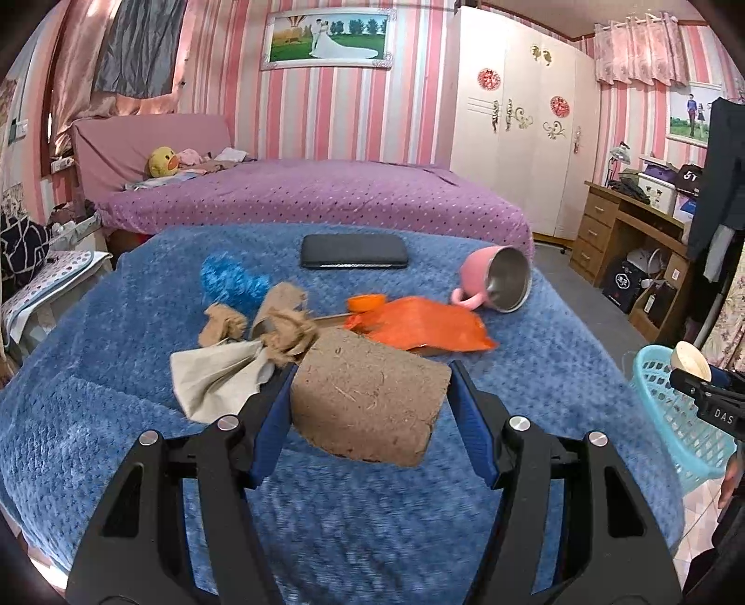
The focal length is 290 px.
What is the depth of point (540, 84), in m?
1.72
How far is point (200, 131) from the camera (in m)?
1.95
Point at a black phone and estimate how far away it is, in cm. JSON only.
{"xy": [337, 251], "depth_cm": 40.9}
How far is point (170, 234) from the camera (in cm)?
45.1
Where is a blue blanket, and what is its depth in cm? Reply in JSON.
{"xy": [345, 530], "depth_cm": 12.0}
